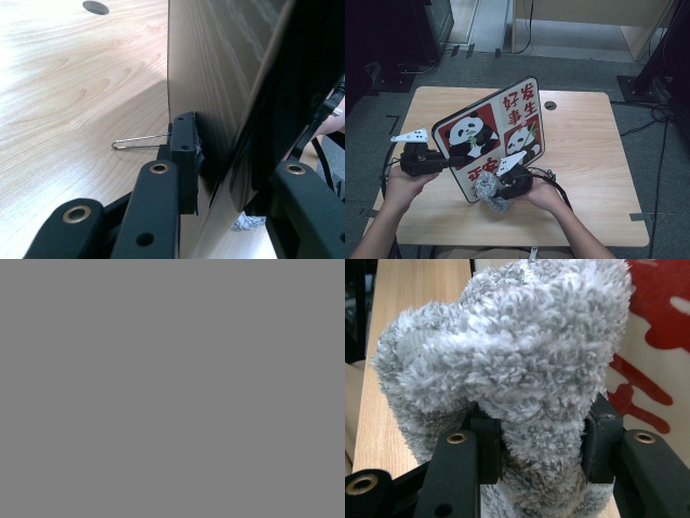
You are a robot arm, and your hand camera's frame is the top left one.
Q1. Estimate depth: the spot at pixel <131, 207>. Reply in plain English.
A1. It's 2.4 inches away.

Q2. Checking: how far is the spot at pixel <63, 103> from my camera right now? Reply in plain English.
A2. About 11.9 inches.

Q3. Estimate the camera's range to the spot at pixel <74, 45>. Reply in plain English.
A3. I'd estimate 14.9 inches.

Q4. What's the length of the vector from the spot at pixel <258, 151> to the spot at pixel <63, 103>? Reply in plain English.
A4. 11.5 inches

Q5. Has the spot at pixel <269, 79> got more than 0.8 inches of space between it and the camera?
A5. yes

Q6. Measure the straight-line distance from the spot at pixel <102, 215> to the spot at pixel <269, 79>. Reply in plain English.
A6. Roughly 2.1 inches.

